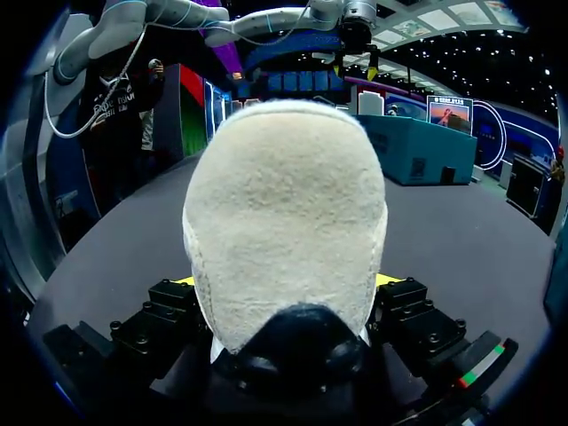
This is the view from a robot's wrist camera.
Distance of the surface at (x=236, y=79) from the lens, in inches?
It's roughly 211.3 inches from the lens.
How far do you reckon the surface at (x=389, y=57) is from the surface at (x=236, y=79), in inches?
They're about 212.6 inches apart.
How far does the camera sit from the surface at (x=259, y=317), in inches?
The depth is 2.0 inches.
How far from the camera would you say the surface at (x=266, y=137) is, in inches?
Looks like 1.9 inches.
At what distance from the camera does the surface at (x=389, y=57) appear, in inches?
Depth: 166.5 inches.
How far would I have to move to get from the surface at (x=259, y=317) to the surface at (x=137, y=247) in a straight line, in inches?
Estimated: 8.4 inches.
Give me the depth of the surface at (x=203, y=102). Measure in inches.
It's 182.5 inches away.
What is the distance between the camera and the surface at (x=137, y=247), in inches?
That's 6.7 inches.
